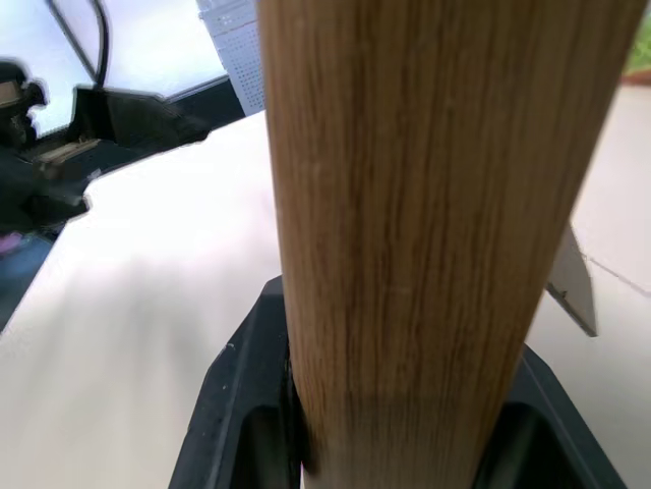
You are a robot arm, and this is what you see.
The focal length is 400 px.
point <153, 270> vs point <422, 373> nearer camera: point <422, 373>
point <531, 371> vs point <180, 323> nearer camera: point <531, 371>
point <473, 453> vs point <148, 363> nearer camera: point <473, 453>
depth of point <231, 351>: 6 cm
